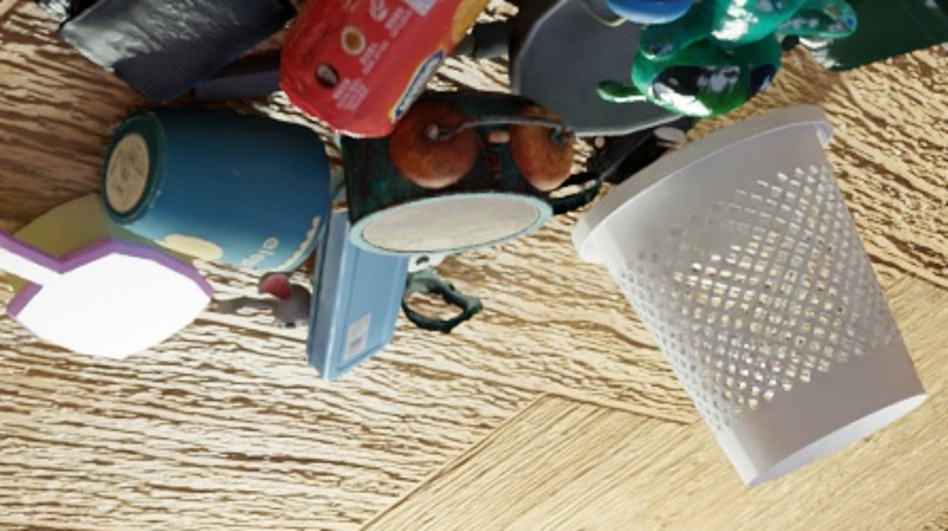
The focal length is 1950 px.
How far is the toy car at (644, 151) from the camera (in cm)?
127.0
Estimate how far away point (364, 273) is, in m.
1.204
